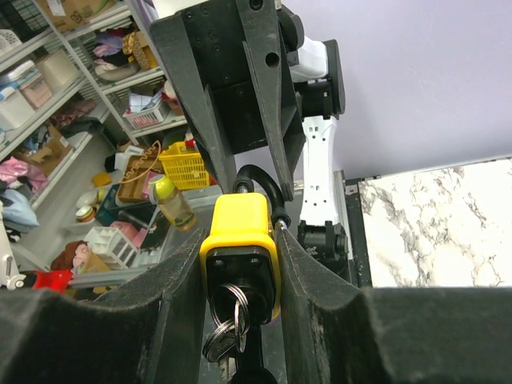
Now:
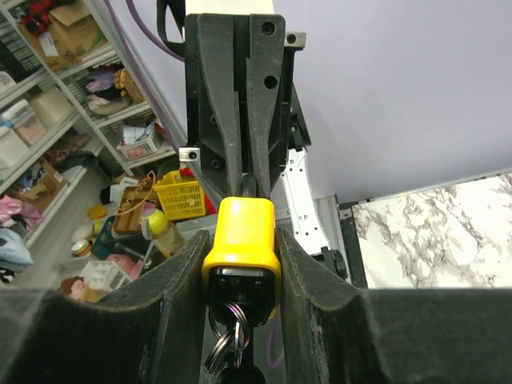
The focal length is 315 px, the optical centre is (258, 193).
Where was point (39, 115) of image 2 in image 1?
[45, 78]
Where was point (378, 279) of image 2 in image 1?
[380, 254]
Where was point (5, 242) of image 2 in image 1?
[11, 202]
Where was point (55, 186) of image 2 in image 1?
[61, 150]
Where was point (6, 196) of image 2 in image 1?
[12, 157]
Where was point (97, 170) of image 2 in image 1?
[102, 137]
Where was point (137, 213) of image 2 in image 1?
[141, 182]
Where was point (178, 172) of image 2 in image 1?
[183, 143]
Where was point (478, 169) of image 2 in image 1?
[488, 151]
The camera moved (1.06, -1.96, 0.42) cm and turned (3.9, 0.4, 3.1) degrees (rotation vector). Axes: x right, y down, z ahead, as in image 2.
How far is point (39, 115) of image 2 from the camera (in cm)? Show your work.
Match in image 1: (45, 78)
Lens distortion: small
Corrected for the turn = (45, 78) rotated by (-3.9, -0.4, -3.1) degrees = (41, 113)
Disparity in x = 41 − 39 = 2 px, too small to triangulate
Depth by eye ≈ 205.0 cm
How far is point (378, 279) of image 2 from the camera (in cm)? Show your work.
Match in image 1: (380, 254)
Lens distortion: small
Corrected for the turn = (380, 254) rotated by (-3.9, -0.4, -3.1) degrees = (383, 270)
Disparity in y = 270 − 279 = -9 px, too small to triangulate
Depth by eye ≈ 63.5 cm
